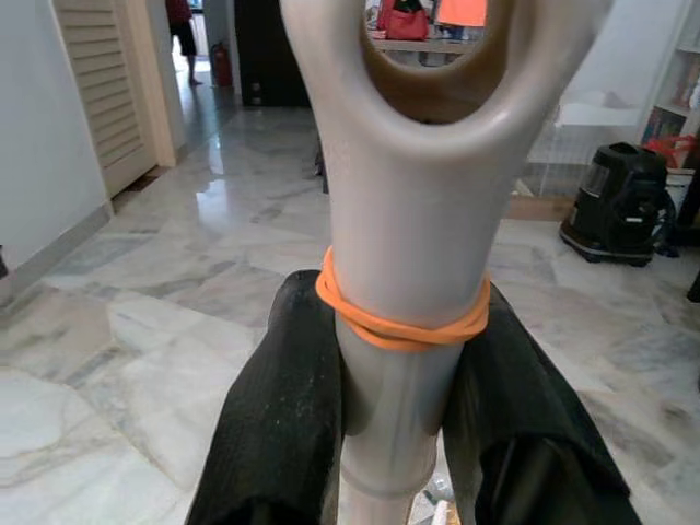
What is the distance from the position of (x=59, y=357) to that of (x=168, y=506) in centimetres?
60.2

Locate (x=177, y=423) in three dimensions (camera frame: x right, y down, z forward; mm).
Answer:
(-414, 381, 1047)

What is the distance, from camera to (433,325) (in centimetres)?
6.1

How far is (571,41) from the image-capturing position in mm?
60

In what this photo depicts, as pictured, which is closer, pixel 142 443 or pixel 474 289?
pixel 474 289

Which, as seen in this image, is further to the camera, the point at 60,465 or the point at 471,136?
the point at 60,465

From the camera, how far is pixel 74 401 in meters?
1.094

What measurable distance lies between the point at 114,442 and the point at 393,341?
45.43 inches

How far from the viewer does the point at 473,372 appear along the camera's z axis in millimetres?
73

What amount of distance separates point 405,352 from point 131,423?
3.835 ft

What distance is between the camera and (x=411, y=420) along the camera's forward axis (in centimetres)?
7.7

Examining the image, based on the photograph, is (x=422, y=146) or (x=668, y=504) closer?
(x=422, y=146)

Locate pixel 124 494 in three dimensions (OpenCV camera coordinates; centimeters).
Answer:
(-46.3, 47.1, 89.8)

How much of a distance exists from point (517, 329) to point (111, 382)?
1289mm

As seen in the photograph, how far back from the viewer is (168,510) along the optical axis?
0.876m

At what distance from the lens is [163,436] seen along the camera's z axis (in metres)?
1.014

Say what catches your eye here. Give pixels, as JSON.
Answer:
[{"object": "broom handle", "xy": [408, 251]}]

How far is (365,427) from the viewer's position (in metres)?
0.079
